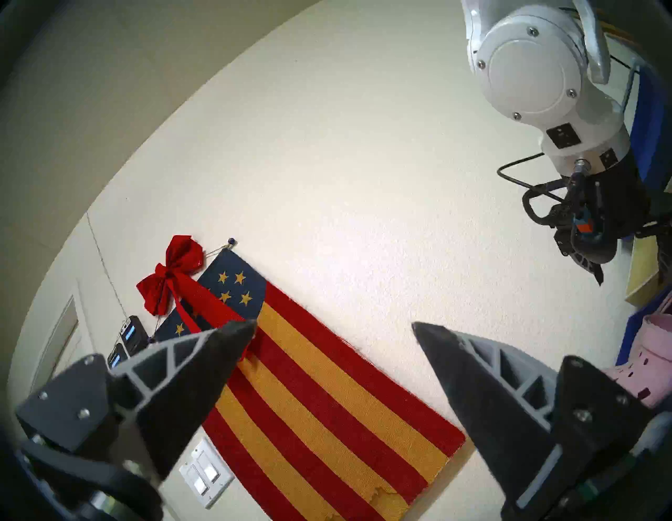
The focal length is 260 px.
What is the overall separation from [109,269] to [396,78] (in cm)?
137.0

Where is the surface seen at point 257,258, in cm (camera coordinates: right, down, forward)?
(-20.6, -0.2, 68.4)

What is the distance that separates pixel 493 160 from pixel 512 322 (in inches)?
15.73

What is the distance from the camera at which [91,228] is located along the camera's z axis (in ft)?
4.02

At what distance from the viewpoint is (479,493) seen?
1.042 feet

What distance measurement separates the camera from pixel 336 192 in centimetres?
69.8

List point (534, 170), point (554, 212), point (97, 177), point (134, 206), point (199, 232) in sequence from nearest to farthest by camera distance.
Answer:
point (554, 212), point (534, 170), point (199, 232), point (134, 206), point (97, 177)

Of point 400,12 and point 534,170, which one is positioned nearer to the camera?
point 534,170

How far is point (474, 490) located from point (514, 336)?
26.4 centimetres

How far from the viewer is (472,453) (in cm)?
35.2

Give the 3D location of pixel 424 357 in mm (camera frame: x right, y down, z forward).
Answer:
(164, 177, 448)

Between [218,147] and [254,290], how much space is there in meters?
0.77

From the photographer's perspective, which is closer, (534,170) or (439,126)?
(534,170)

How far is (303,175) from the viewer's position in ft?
2.54

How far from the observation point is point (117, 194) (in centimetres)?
126.4

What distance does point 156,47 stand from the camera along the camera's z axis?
117.5 centimetres

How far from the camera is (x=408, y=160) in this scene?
26.31 inches

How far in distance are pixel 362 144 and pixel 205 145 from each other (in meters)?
0.78

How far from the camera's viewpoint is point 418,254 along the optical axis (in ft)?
1.77

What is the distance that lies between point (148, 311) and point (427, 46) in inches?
56.32

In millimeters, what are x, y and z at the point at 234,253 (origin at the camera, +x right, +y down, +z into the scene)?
(-285, -16, 720)

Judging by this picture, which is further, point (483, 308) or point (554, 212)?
point (483, 308)

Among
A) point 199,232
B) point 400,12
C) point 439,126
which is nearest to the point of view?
point 439,126
